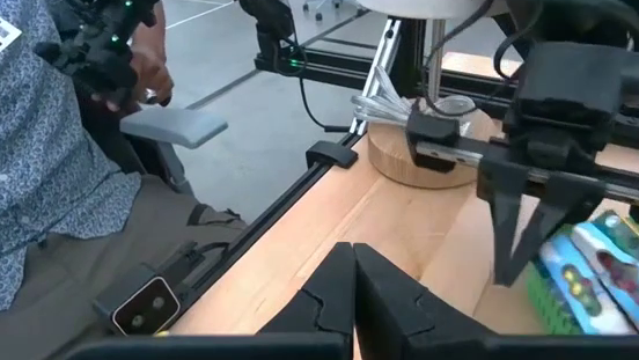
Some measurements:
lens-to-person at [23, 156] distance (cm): 56
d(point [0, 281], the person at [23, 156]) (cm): 19
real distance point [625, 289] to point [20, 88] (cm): 72
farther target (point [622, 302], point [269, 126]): point [269, 126]
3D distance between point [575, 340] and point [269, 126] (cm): 215
